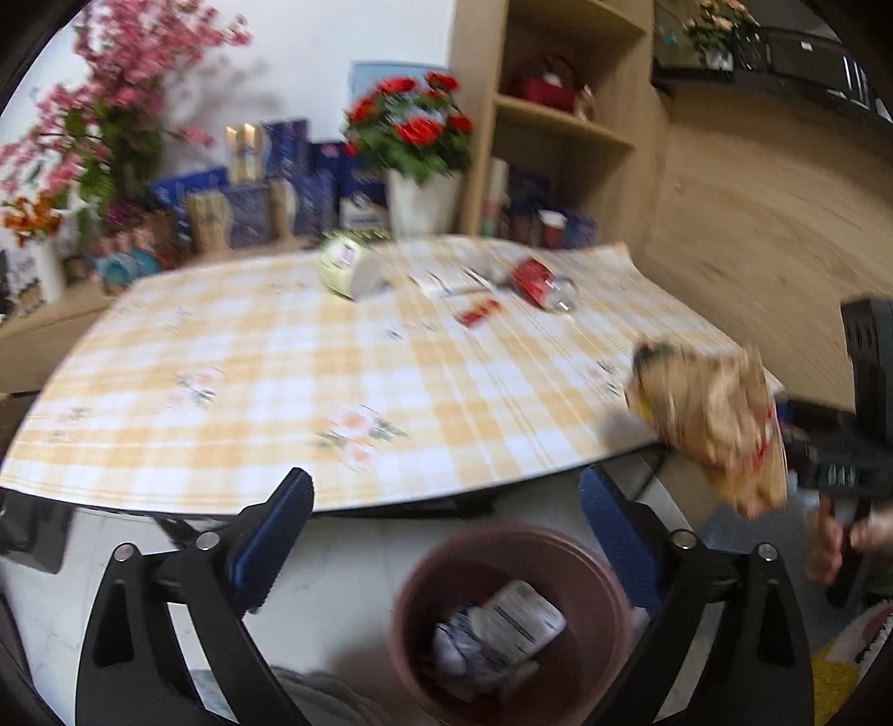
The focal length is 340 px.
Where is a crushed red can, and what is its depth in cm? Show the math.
Location: (534, 281)
Edge pixels: (513, 269), (576, 305)
Apparent size = sqrt((576 - 513)^2 + (305 - 269)^2) = 73 px
Physical size: about 11.0 cm
Distance from the camera = focal length * physical size / apparent size = 340 * 11.0 / 73 = 51.2 cm
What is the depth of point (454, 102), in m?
0.552
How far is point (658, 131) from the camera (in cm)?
61.3
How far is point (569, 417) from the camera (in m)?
0.305
